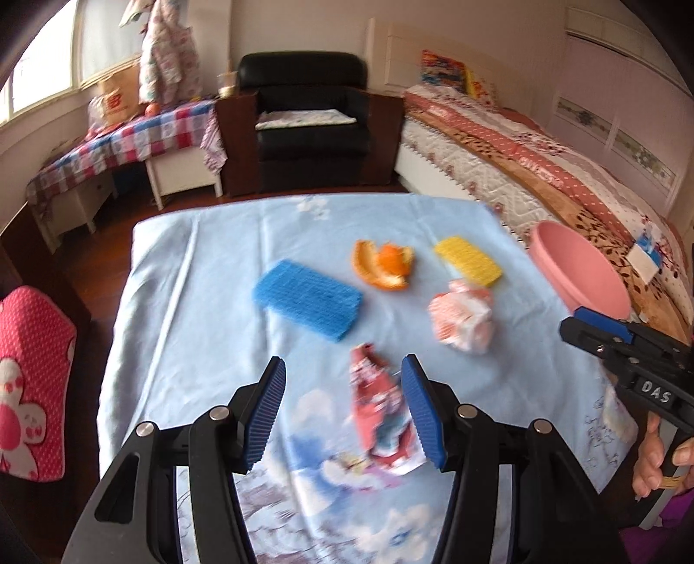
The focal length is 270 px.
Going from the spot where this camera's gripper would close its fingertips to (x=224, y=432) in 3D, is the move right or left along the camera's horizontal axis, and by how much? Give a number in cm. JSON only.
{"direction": "left", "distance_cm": 3.6}

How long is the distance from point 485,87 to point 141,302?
8.039ft

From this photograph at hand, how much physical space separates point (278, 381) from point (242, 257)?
0.201 m

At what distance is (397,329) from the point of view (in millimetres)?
234

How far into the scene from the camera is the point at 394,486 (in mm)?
144

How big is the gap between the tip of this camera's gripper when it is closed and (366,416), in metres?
0.055

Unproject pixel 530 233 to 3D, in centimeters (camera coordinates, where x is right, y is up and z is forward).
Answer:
(58.6, 19.5, 68.7)

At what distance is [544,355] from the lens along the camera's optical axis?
0.221 m

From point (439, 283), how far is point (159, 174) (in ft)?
4.814

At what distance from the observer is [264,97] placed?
1.213m

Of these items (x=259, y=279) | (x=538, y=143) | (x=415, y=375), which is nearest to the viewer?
(x=415, y=375)

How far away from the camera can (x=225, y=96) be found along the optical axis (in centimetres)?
89.6

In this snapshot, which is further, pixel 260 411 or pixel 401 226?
pixel 401 226

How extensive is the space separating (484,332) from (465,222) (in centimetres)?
22.6

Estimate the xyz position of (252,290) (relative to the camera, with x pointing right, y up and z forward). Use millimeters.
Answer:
(-90, 5, 247)

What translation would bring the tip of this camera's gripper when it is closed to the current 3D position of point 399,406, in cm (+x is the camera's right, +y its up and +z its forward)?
(3.5, -3.6, 2.8)

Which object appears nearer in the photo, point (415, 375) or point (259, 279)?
point (415, 375)

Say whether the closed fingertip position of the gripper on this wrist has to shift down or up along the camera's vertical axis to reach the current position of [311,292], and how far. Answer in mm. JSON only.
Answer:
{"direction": "up", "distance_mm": 37}

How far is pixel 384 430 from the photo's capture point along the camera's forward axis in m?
0.157

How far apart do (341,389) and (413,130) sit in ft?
4.461

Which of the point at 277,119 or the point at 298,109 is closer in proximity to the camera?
the point at 277,119

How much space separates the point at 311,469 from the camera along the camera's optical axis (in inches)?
5.90

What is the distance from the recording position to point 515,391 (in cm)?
19.4

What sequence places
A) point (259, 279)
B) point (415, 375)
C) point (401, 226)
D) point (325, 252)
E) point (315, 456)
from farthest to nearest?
point (401, 226) → point (325, 252) → point (259, 279) → point (315, 456) → point (415, 375)

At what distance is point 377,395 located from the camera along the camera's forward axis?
15.6 centimetres

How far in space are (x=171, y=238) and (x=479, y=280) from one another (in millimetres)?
360

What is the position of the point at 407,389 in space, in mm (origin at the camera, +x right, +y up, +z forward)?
(27, -42, 110)
